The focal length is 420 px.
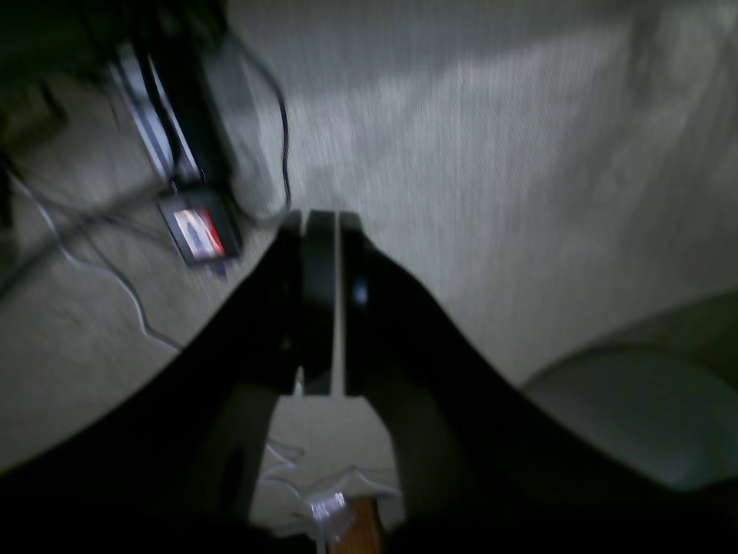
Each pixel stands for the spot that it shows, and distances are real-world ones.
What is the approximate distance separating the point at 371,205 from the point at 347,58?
0.310 feet

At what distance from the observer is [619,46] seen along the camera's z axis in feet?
0.90

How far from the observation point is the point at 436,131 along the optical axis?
11.03 inches

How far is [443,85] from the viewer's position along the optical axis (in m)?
0.27

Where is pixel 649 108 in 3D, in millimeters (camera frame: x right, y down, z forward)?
(188, -113, 302)

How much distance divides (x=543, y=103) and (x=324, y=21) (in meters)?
0.15

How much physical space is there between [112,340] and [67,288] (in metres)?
0.06

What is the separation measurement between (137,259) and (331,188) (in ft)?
0.49

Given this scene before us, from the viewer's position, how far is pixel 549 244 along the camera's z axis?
1.134ft

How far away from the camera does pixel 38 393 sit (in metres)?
0.34

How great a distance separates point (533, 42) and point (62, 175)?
305 mm

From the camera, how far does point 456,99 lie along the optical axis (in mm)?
272

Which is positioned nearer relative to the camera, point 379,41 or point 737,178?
point 379,41

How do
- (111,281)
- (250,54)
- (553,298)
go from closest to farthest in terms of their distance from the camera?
(250,54), (111,281), (553,298)

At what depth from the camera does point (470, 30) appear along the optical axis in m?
0.25

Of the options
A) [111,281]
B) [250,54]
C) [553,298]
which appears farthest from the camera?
[553,298]

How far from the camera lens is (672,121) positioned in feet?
1.02

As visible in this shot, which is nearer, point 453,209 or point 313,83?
point 313,83

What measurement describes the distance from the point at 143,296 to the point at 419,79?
24.8cm

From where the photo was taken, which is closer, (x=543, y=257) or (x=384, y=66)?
(x=384, y=66)

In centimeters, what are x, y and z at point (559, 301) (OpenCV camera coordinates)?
(16.2, 2.1, 38.1)

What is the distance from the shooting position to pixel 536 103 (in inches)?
11.17

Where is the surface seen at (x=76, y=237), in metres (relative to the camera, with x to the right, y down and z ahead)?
(-0.204, -0.028, 0.274)
